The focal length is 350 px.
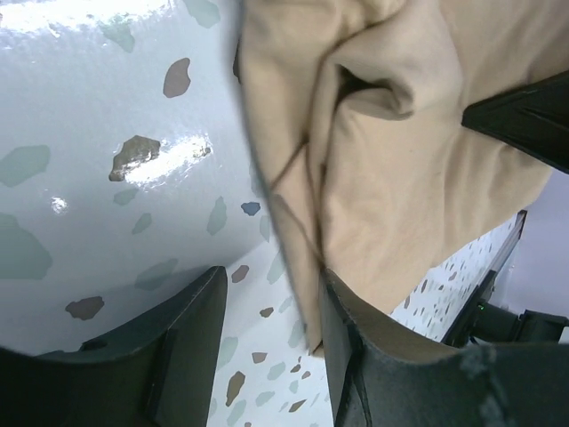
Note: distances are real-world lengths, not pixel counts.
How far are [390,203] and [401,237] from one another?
0.043 m

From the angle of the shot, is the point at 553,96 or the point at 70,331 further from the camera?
the point at 553,96

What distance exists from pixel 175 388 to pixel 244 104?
0.331 feet

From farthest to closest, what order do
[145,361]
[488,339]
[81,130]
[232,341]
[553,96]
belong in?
[488,339], [553,96], [232,341], [81,130], [145,361]

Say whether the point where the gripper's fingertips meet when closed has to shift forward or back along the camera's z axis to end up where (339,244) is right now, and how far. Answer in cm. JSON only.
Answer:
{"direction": "forward", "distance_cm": 3.4}

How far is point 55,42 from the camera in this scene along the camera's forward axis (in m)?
0.088

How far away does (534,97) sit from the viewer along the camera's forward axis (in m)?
0.217

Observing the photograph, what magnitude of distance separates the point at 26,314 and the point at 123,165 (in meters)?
0.052

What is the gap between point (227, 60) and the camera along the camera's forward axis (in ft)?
0.408

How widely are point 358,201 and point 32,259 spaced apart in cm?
13.9

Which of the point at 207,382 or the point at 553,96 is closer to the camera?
the point at 207,382

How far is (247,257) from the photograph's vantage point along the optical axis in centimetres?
16.2

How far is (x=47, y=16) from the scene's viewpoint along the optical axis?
0.085 meters

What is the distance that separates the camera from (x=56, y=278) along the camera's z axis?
0.341 feet

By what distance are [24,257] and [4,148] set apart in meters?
0.031

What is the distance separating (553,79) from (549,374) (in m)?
0.241

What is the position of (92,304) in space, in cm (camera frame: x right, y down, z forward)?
(-6.6, 2.9, 11.4)

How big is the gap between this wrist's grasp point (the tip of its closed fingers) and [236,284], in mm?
23

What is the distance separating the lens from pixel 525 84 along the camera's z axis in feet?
0.737

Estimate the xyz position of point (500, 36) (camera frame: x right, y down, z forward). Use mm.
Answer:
(130, -110, 211)

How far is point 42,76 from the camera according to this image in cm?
8.8

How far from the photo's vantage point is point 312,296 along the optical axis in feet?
0.643

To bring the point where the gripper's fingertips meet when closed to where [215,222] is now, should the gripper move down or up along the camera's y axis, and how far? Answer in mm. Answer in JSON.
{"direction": "up", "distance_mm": 22}

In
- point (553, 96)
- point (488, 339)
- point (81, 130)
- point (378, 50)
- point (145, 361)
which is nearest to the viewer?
point (145, 361)

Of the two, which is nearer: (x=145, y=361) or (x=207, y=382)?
(x=145, y=361)

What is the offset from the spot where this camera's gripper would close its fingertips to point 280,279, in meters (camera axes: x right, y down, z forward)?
(0.003, 0.009, 0.037)

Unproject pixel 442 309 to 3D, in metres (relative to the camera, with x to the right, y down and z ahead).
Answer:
(0.207, 0.126, 0.469)
